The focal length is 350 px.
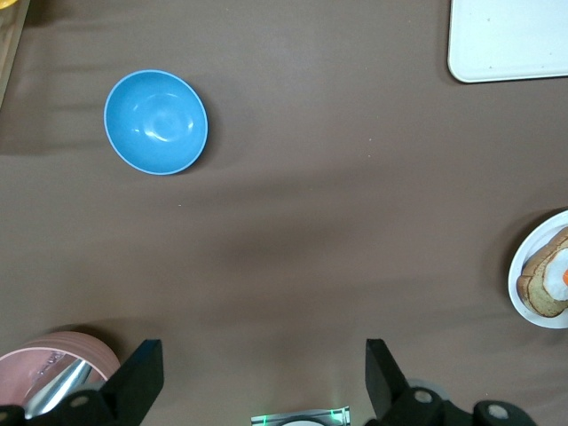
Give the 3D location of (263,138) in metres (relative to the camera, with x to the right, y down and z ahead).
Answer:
(-0.035, -0.117, 0.517)

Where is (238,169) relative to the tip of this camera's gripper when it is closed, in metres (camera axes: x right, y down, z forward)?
(-0.064, -0.134, 0.365)

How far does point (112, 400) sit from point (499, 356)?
29.09 inches

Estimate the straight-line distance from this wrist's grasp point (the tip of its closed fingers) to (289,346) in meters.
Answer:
0.49

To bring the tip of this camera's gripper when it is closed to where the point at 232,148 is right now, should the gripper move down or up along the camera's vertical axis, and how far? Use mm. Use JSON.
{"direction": "up", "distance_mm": 165}

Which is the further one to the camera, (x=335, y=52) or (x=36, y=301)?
(x=36, y=301)

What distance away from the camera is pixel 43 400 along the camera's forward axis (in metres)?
0.55

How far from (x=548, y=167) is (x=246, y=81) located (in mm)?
495

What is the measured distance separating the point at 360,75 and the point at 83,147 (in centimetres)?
42.4

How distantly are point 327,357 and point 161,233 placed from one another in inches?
14.59

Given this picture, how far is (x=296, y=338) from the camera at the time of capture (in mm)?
620

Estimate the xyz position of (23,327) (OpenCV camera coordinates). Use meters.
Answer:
(-0.458, 0.193, 0.594)

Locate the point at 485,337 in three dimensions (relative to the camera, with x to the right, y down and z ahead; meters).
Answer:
(0.372, 0.226, 0.637)

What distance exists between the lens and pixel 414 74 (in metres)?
0.50

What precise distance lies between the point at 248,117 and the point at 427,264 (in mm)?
382

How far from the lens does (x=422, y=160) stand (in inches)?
21.09

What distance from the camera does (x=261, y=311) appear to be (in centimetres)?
60.2

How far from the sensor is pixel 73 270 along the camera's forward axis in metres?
0.57

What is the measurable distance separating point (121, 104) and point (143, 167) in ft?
0.29

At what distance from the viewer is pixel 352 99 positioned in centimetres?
50.6

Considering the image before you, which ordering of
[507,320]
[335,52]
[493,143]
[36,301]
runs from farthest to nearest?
[507,320]
[36,301]
[493,143]
[335,52]

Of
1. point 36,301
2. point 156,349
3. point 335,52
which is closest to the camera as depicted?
point 156,349

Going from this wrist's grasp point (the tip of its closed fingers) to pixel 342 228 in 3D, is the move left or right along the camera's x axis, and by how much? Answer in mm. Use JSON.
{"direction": "right", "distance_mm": 101}

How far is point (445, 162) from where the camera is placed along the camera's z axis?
53.9 cm

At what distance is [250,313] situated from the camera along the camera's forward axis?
601 millimetres

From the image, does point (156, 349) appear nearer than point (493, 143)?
Yes

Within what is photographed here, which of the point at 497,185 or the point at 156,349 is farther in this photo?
the point at 497,185
